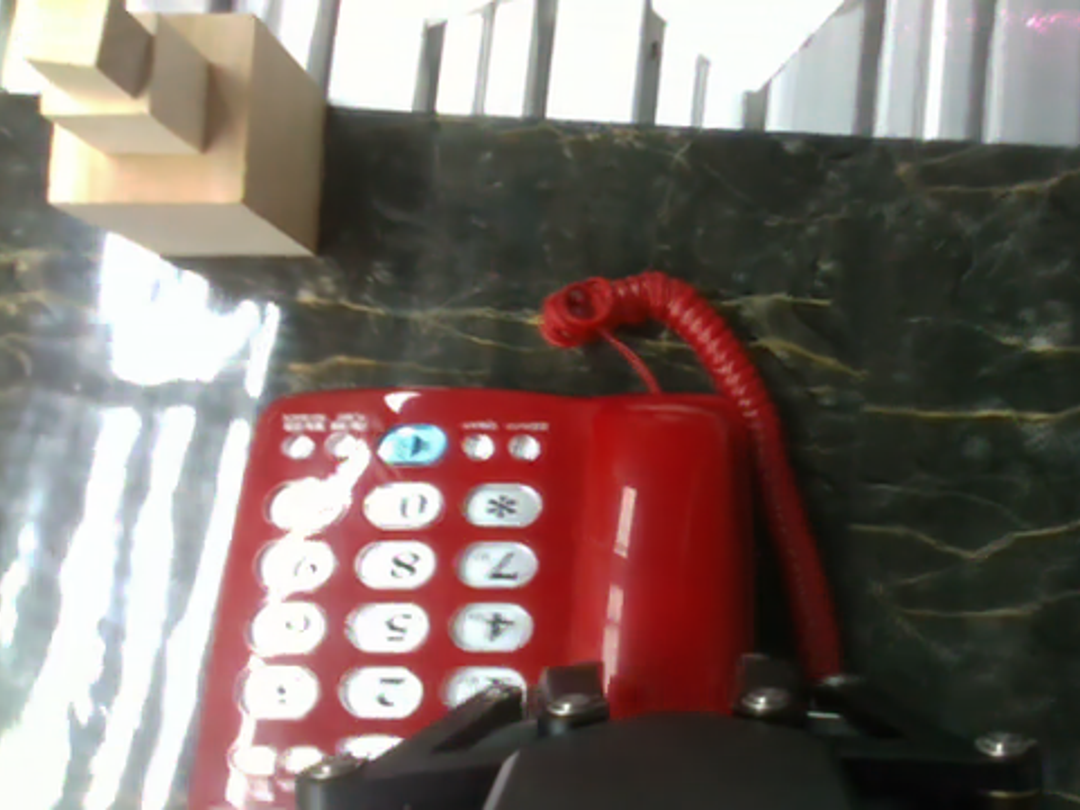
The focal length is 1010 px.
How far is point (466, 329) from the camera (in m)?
0.350
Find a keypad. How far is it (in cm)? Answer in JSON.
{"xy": [394, 561], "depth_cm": 30.3}
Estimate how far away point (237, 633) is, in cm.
30.0
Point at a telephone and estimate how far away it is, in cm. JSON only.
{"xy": [489, 536], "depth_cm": 30.6}
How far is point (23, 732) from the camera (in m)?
0.333
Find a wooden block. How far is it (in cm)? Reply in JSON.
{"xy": [149, 124], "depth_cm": 27.2}
